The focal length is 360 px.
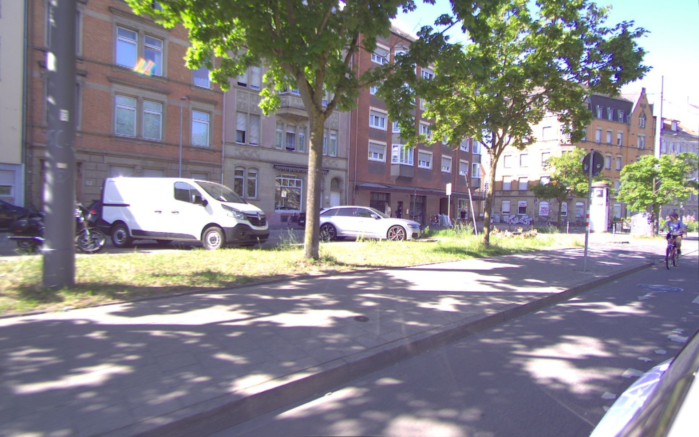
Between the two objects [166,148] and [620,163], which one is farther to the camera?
[620,163]

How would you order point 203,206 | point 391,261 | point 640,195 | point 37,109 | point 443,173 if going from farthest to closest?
point 443,173 > point 640,195 > point 37,109 > point 203,206 > point 391,261

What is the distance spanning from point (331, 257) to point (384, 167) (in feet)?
80.4

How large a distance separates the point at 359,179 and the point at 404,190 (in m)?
4.16

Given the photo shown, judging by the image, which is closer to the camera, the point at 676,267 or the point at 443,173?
the point at 676,267

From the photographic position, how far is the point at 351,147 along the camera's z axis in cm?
2913

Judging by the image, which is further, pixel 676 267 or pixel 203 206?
pixel 676 267

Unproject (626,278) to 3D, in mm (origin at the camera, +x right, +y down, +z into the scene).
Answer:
(6824, 1504, 8765)

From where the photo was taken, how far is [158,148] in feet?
68.1

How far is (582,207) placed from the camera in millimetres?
50564

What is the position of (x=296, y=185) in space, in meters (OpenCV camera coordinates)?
(-3.53, -2.03, 26.68)

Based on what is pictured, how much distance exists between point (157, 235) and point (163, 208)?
2.50ft

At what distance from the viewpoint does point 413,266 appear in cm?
818

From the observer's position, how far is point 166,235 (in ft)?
32.6

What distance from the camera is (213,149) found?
22.7 meters

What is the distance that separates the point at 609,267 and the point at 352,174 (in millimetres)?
21254

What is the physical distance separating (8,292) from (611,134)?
6540cm

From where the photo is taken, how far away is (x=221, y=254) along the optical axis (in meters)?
8.48

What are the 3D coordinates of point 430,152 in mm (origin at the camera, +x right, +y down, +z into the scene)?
(8437, -5850, 35519)

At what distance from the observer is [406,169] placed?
32.5 metres

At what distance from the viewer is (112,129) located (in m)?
19.2

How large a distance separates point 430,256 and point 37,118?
63.4ft

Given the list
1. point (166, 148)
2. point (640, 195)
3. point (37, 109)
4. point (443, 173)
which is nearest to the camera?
point (37, 109)
